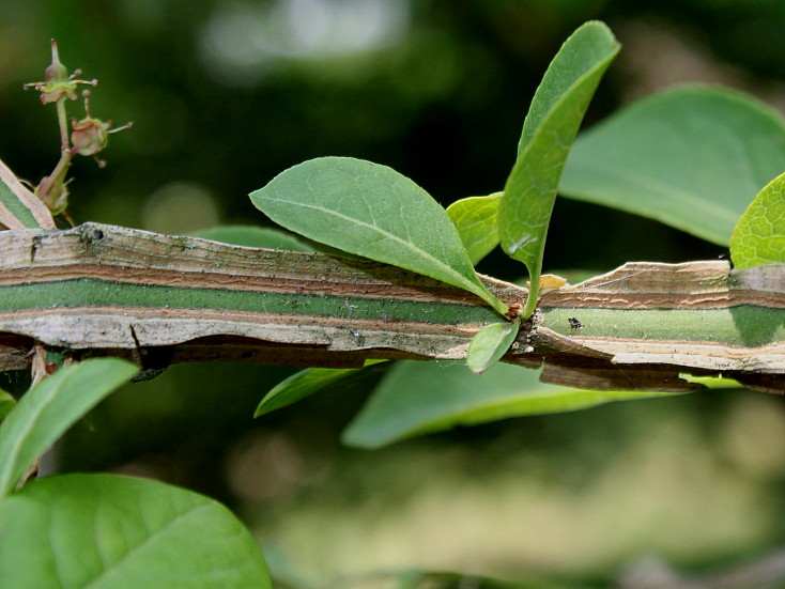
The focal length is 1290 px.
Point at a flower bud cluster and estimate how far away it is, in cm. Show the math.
Position in the image: (77, 135)
Opposite edges: (56, 43), (62, 212)
Size in pixels = sqrt((62 - 56)^2 + (212 - 43)^2) = 169 px
Physical size: about 1.7 cm
Depth = focal length * physical size / size in pixels = 1290 * 1.7 / 169 = 13.0 cm
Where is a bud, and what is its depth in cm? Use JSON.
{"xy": [91, 133], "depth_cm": 12.9}
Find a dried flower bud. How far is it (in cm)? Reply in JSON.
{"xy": [58, 80], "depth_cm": 12.9}
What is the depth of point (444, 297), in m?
0.129
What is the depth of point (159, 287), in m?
0.123
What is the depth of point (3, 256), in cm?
12.2
